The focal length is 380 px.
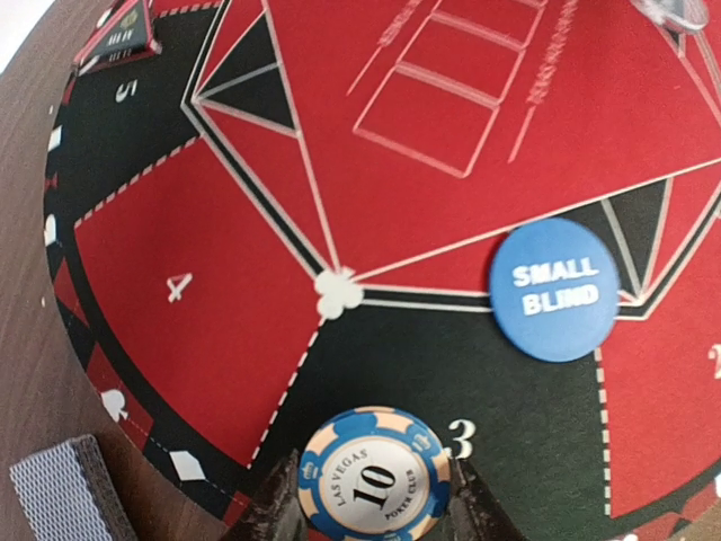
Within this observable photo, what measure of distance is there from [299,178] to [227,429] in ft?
0.31

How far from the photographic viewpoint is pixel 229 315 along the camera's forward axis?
0.420 feet

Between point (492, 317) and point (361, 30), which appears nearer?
point (492, 317)

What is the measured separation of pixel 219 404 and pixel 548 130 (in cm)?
16.1

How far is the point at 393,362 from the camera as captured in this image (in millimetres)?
121

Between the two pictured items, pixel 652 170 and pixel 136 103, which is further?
pixel 136 103

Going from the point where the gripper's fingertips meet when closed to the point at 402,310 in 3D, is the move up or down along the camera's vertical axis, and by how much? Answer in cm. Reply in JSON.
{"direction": "up", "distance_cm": 4.4}

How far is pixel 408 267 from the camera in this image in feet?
0.41

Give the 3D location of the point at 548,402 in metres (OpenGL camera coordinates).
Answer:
(0.060, -0.041, -0.115)

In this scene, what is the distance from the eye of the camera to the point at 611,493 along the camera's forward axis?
0.350 ft

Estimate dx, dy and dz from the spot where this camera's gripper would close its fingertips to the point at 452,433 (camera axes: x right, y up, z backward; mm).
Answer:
(26, 3, -23)

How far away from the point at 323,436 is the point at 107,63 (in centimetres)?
22.2

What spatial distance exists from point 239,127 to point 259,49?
1.74 inches

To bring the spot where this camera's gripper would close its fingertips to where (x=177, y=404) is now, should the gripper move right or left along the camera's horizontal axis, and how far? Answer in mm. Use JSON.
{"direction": "left", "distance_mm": 74}

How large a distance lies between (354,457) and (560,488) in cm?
8.0

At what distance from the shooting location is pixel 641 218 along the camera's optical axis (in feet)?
0.40

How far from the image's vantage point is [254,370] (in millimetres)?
124

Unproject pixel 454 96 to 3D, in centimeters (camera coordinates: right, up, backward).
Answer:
(3.3, 7.2, -13.4)

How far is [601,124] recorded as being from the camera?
0.420ft

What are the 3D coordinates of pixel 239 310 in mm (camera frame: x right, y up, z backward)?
(-46, -10, -128)

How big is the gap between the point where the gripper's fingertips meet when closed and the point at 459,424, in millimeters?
37

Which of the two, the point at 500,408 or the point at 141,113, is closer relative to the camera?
the point at 500,408

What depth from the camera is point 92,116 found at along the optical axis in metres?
0.15

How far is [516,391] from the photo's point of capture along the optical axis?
0.12m

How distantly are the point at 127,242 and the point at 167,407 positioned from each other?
70mm
